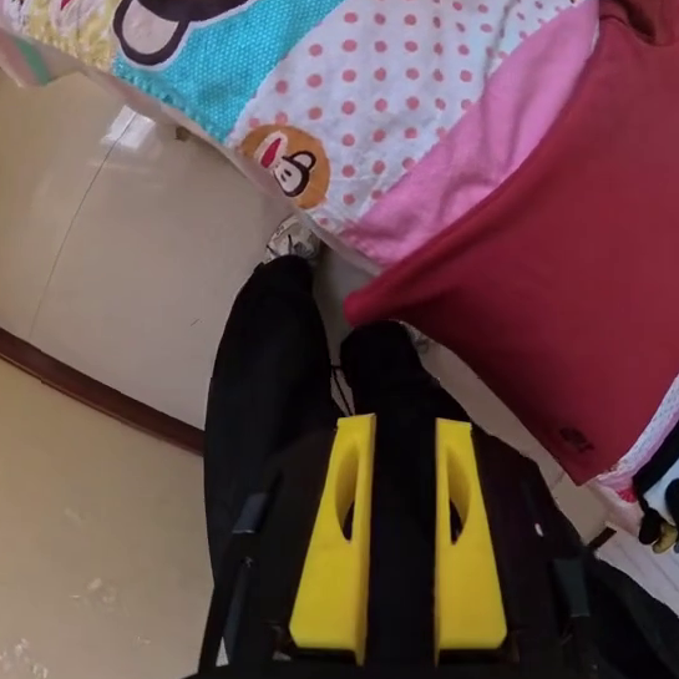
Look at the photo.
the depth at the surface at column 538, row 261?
23.5 cm.
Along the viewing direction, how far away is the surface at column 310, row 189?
21.5 cm.
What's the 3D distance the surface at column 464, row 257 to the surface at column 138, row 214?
69.5 cm.
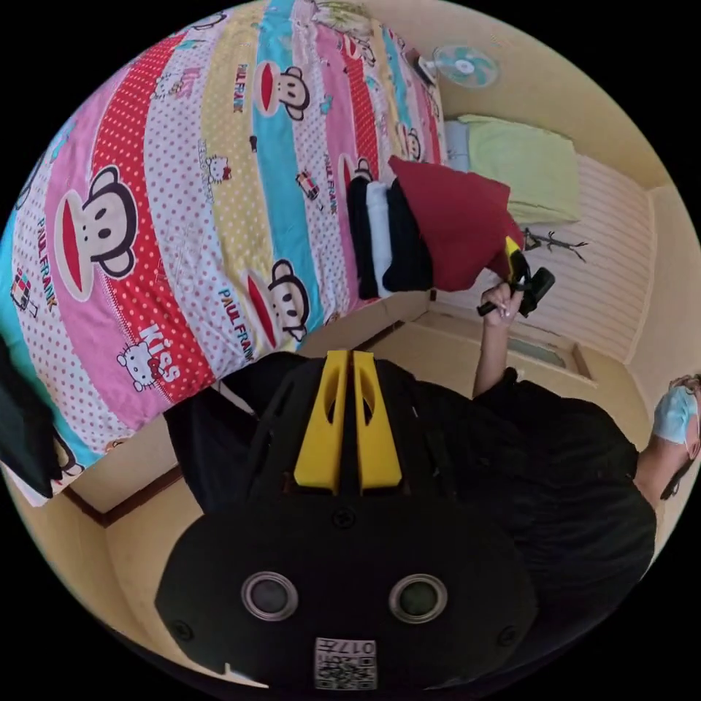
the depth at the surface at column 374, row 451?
6.9 cm.
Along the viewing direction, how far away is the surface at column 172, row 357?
24.1 cm.
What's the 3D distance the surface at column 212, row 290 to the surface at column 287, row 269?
14.6 cm.
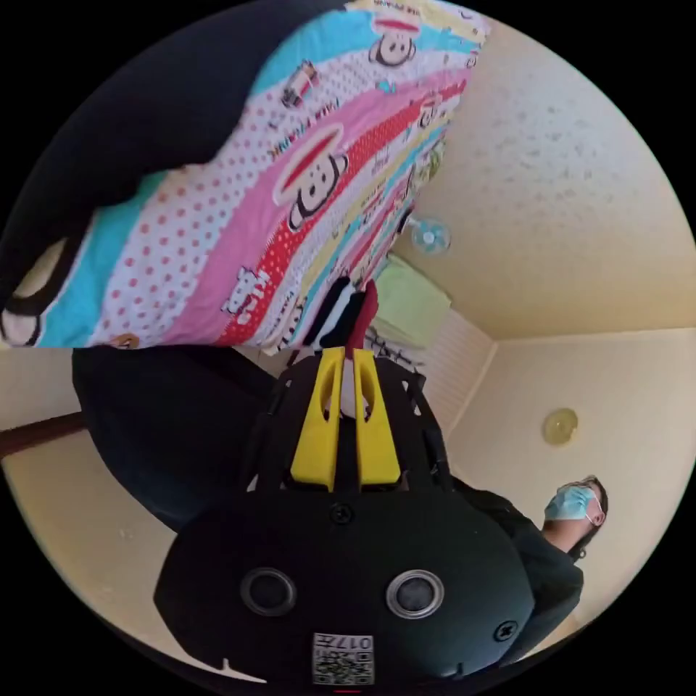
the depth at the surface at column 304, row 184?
24.7 cm.
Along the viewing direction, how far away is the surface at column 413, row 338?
235.7 cm.
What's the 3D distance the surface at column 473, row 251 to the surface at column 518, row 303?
76.1 cm.
